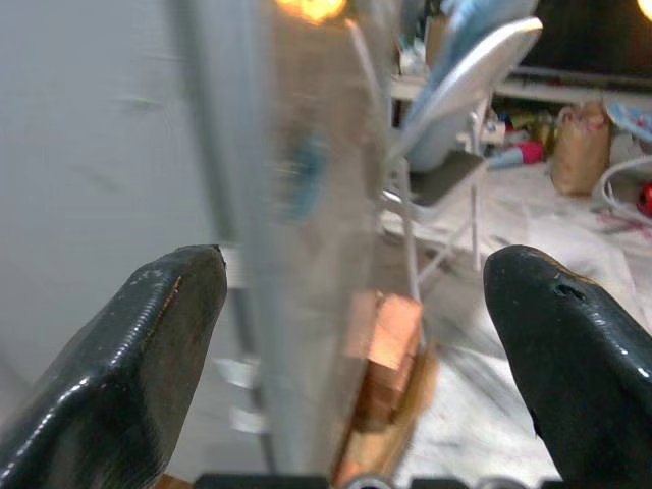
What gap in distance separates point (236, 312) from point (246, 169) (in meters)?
0.130

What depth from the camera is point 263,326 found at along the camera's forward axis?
34.3cm

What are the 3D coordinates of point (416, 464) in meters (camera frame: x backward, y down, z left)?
(-0.854, 0.455, -0.182)

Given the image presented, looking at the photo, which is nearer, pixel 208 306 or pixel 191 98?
pixel 208 306

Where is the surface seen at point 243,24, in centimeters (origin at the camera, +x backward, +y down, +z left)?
(-22.3, -11.8, 4.5)

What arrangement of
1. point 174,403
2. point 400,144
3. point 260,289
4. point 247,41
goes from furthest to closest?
point 400,144 > point 260,289 > point 247,41 > point 174,403

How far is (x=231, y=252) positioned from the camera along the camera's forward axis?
299 millimetres

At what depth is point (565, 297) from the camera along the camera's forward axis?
0.072 m

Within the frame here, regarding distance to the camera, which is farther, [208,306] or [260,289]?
[260,289]

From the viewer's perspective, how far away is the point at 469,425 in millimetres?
923

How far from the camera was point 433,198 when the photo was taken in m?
0.947

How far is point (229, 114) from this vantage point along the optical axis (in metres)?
0.242

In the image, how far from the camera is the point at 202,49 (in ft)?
0.731

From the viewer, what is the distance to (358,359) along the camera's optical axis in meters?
0.796

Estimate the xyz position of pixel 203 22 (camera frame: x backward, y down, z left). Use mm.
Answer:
(-216, -116, 65)

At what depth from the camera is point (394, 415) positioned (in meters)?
0.909

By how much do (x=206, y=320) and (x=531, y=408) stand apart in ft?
0.228

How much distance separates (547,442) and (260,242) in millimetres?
238

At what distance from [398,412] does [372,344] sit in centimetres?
18.9

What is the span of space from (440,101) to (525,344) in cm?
76.0

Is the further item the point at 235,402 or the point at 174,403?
the point at 235,402

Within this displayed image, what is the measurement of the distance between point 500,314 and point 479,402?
993mm

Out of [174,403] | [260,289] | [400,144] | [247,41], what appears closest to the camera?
[174,403]
